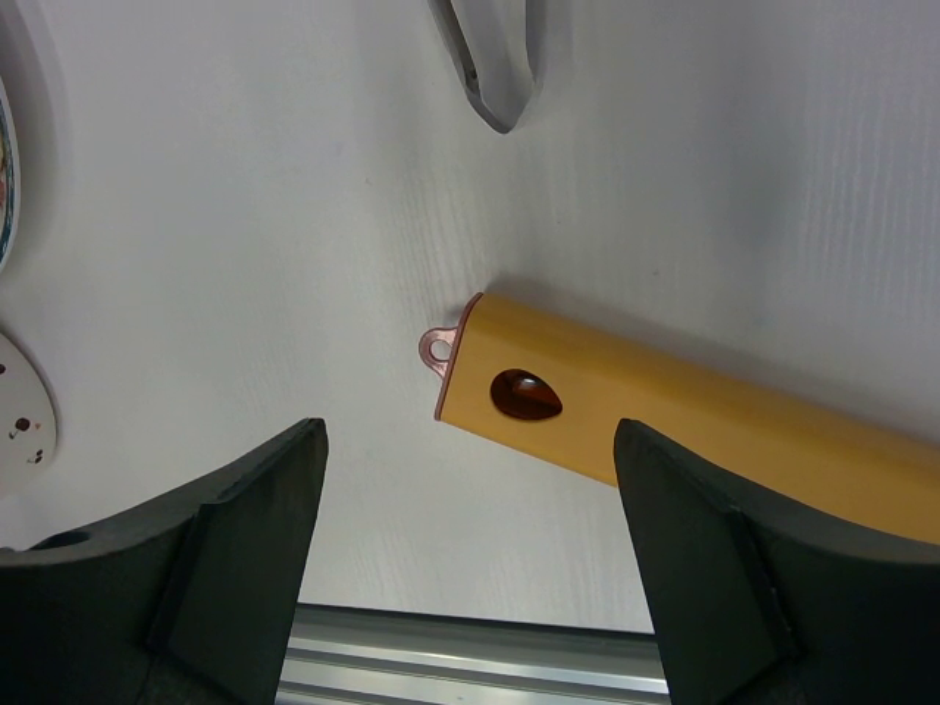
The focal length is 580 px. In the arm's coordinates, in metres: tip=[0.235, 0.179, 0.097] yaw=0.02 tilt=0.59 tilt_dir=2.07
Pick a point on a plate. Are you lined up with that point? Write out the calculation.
Plate: pixel (15, 187)
Spot straight below the gripper: (521, 357)
Error right in the image ≈ -0.220 m
Error up in the image ≈ 0.057 m
Image right, in the arm's axes = (cos(yaw), sin(yaw)) = (cos(0.02), sin(0.02)) = (1.000, 0.020)
Image up, in the arm's axes = (-sin(yaw), cos(yaw)) = (-0.020, 1.000)
Move = error right · image right + error up · image up = -0.220 · (1.000, 0.020) + 0.057 · (-0.020, 1.000) = (-0.221, 0.053) m
Target = tip + move = (0.235, 0.179) + (-0.221, 0.053) = (0.014, 0.232) m
Distance to move = √((-0.221)² + 0.053²) = 0.227 m
Lined up (within 0.02 m)? 0.227 ≥ 0.02, so no
